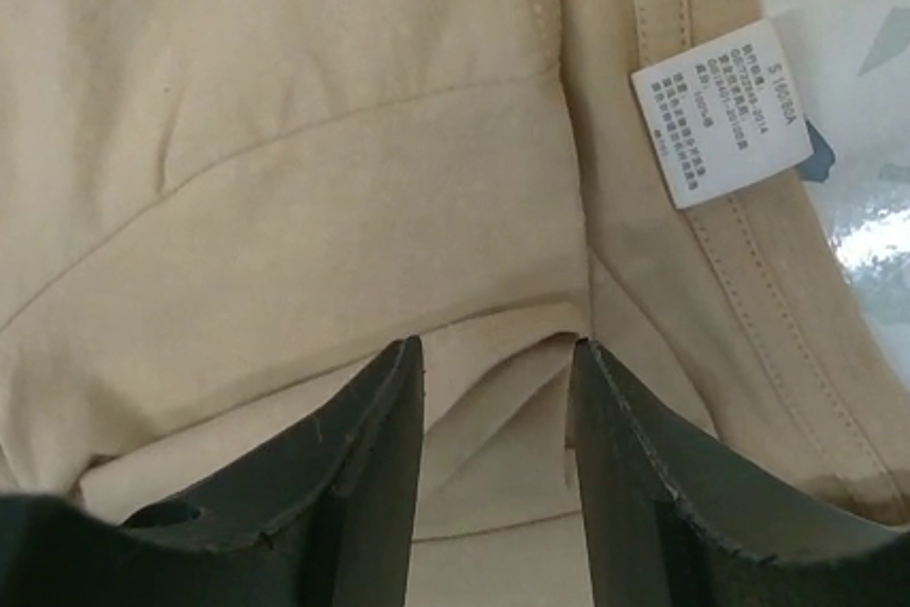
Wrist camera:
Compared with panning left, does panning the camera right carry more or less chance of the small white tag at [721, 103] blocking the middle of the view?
more
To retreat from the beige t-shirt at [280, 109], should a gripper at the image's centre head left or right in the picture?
right
